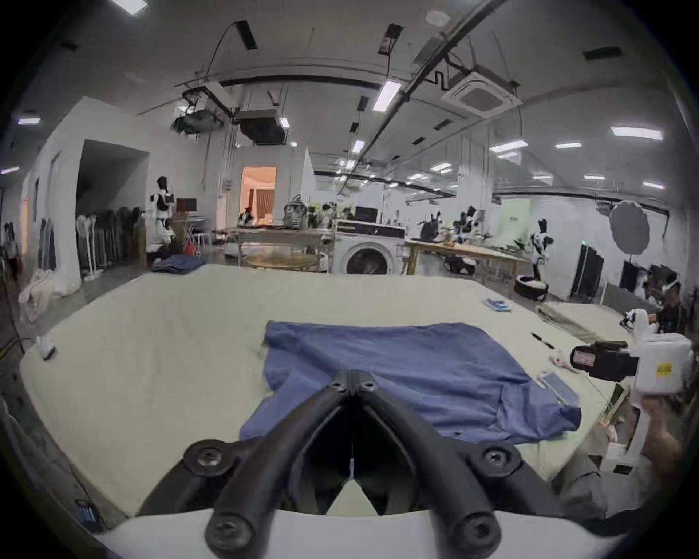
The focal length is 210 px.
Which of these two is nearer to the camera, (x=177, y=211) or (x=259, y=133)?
(x=177, y=211)

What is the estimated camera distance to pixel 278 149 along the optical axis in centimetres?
555.1

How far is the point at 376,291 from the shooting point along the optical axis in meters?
0.946

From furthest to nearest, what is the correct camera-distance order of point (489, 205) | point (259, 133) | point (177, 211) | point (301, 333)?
point (489, 205) > point (259, 133) > point (177, 211) > point (301, 333)

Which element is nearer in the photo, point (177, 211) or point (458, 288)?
point (458, 288)

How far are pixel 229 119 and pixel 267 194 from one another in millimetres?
2780

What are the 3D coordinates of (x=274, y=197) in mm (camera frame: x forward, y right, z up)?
(6037, -2415, 2641)

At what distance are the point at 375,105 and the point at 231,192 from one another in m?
4.980

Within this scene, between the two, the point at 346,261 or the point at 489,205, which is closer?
the point at 346,261

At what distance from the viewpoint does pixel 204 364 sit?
0.356 metres

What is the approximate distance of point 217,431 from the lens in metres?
0.227

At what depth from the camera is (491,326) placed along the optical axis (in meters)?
0.677

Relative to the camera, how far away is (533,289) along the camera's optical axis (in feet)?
9.632

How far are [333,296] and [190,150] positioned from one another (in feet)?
21.872

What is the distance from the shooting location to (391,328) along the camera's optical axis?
59.9cm

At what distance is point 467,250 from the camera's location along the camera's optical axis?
1.839 meters

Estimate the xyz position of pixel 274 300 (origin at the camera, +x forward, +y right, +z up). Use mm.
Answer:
(734, -278, -73)

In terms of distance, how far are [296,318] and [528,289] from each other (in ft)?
14.278

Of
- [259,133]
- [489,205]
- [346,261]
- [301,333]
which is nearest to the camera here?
[301,333]

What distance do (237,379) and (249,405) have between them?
0.242ft

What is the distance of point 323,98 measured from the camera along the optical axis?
545.9 centimetres

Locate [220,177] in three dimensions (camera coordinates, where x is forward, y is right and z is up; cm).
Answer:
(492.1, -385.0, 305.4)

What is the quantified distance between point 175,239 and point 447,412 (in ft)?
14.112
